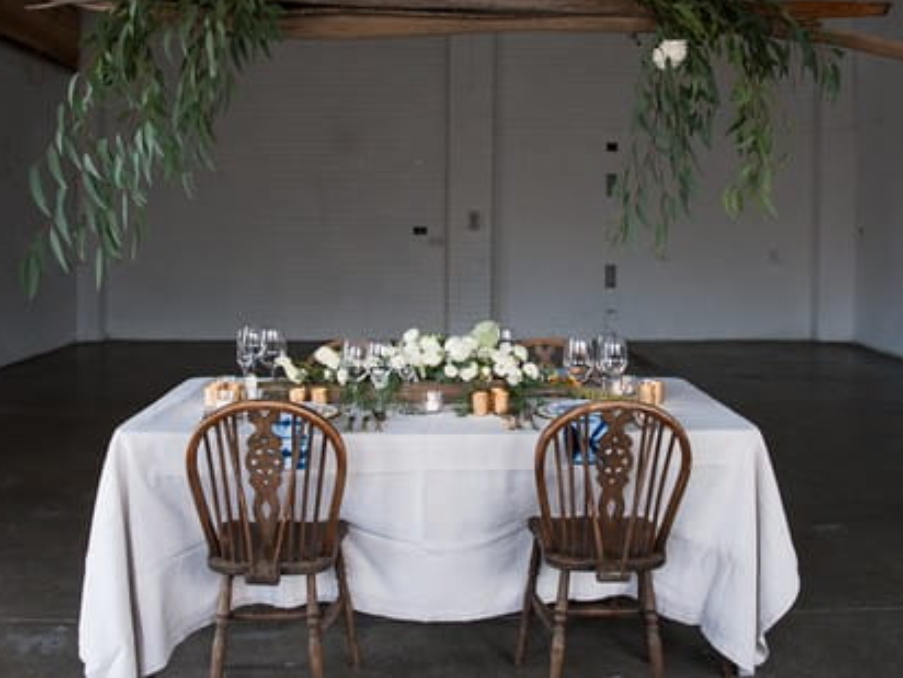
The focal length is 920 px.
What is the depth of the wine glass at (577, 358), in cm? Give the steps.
Edge pixels: (579, 337), (576, 383)
True span: about 15.5 cm
Span in the image = sqrt((579 - 576)^2 + (383 - 337)^2) = 46 px
Distance = focal length * true span / span in the image = 920 * 15.5 / 46 = 310.0 cm
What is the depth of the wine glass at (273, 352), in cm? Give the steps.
Edge pixels: (274, 328), (272, 376)
True span: about 16.3 cm
Span in the image = sqrt((274 - 272)^2 + (376 - 328)^2) = 48 px
Distance = focal length * true span / span in the image = 920 * 16.3 / 48 = 312.4 cm
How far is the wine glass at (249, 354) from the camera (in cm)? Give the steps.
Edge pixels: (247, 324), (247, 377)
True span: about 17.5 cm
Span in the image = 377 - 324 = 53 px
Distance = focal length * true span / span in the image = 920 * 17.5 / 53 = 303.8 cm
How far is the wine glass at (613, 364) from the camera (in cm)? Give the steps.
Edge pixels: (611, 333), (613, 394)
True span: about 20.1 cm
Span in the image = sqrt((613 - 611)^2 + (394 - 333)^2) = 61 px
Distance = focal length * true span / span in the image = 920 * 20.1 / 61 = 303.1 cm
